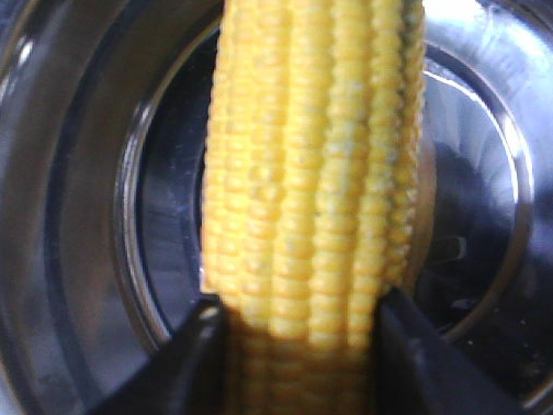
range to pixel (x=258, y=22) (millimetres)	105
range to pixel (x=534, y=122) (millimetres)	196
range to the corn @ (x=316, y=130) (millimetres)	98
